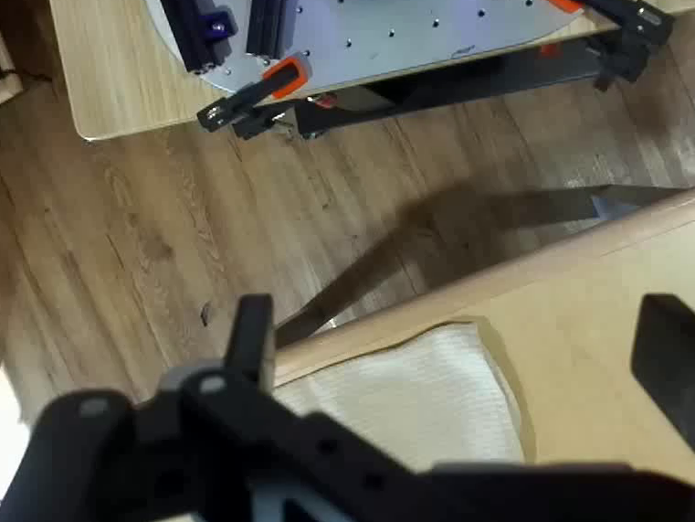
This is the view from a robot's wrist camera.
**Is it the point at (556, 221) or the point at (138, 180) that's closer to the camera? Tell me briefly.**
The point at (556, 221).

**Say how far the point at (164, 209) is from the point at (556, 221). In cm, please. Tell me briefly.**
roughly 86cm

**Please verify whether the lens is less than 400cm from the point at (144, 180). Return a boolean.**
true

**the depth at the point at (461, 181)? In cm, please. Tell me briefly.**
136cm, roughly.

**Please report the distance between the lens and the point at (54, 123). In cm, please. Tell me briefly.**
The camera is 159cm from the point at (54, 123).

